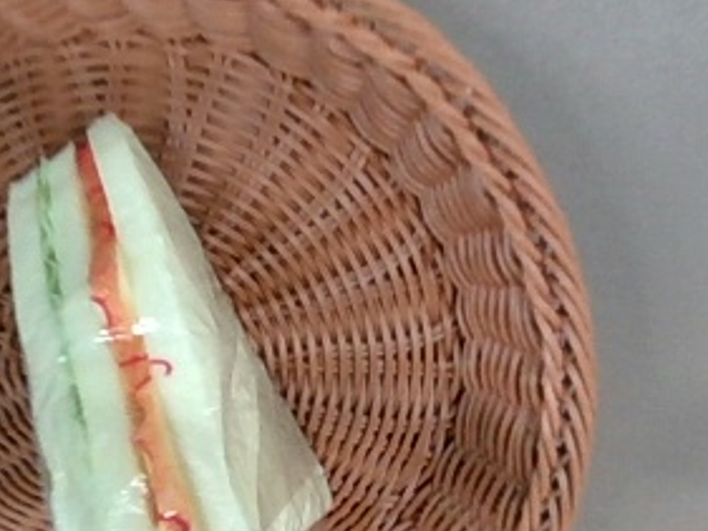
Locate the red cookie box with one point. not in this picture
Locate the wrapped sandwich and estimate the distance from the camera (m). (147,401), 0.268 meters
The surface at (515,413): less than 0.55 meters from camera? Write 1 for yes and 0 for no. 1
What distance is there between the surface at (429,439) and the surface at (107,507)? 0.120 meters
